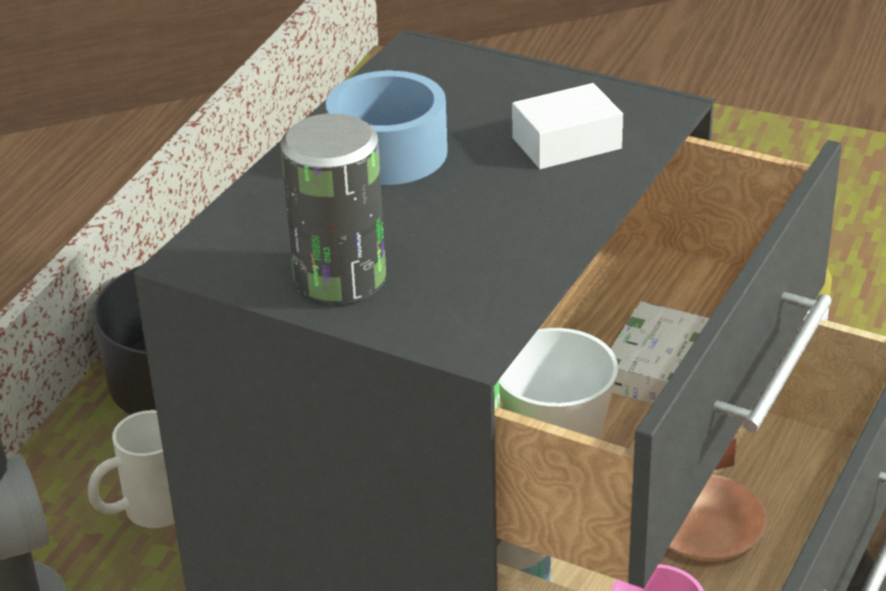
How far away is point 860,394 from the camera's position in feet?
5.061

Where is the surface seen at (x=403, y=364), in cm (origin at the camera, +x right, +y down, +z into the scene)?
(-2.7, 4.7, 121.1)

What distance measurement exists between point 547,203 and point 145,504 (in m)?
0.581

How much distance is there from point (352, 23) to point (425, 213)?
3.645 ft

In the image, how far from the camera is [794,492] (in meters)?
1.519

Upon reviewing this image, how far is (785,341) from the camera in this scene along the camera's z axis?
143.0 cm

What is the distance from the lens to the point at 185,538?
1.448 meters

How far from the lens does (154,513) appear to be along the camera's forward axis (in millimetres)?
1723

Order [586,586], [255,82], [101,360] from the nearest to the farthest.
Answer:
[586,586] < [101,360] < [255,82]

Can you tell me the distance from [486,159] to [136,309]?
0.663m

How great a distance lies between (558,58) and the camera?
412.3cm

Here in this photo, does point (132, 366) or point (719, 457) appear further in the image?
point (132, 366)

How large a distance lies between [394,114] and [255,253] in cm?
19.9

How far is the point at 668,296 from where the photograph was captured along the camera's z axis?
1.498m

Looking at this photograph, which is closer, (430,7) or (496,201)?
(496,201)

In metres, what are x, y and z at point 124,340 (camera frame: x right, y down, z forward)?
(-0.347, 0.049, 1.945)

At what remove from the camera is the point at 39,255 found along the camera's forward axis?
11.638 ft
